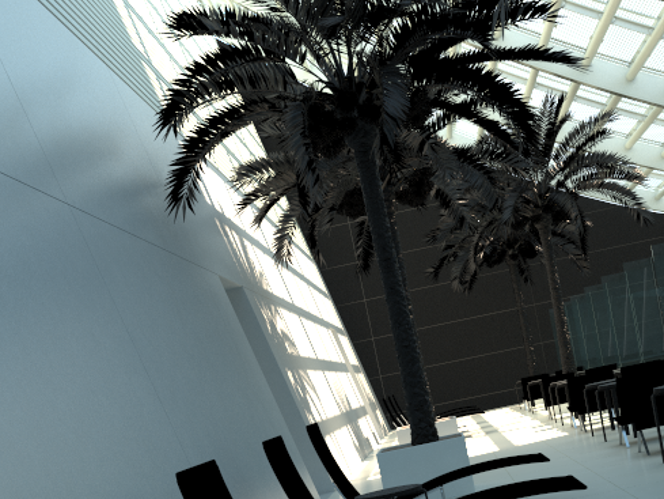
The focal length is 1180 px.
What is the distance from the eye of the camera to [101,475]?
702cm

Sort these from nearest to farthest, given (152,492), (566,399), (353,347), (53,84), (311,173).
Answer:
(152,492) → (53,84) → (311,173) → (566,399) → (353,347)

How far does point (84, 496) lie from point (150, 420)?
2.22 metres

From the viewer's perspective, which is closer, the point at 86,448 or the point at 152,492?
the point at 86,448

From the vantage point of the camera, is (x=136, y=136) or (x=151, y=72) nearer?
(x=136, y=136)

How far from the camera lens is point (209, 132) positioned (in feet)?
44.9

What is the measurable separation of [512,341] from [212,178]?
19.5m

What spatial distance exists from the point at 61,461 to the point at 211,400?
4903 millimetres

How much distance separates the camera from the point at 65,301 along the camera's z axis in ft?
26.8

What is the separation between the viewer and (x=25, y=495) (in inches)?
226

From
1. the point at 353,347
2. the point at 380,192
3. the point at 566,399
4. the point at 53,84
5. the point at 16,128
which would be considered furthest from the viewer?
the point at 353,347

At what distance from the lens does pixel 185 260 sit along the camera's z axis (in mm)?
13792

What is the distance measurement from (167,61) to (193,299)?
32.4 ft

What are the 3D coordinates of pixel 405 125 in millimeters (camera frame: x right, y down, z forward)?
(832, -1335, 13903)

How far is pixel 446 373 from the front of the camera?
37.9 m

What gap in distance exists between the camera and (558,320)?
1044 inches

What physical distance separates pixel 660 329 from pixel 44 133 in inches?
551

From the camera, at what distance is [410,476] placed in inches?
507

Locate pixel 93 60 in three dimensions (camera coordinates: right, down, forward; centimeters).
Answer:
(-263, -200, 1409)

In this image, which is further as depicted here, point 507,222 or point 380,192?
point 507,222

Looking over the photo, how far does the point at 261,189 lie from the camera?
18717 millimetres

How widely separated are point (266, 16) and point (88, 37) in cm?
208

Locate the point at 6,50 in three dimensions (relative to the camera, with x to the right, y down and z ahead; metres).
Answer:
(-2.55, -1.49, 10.08)
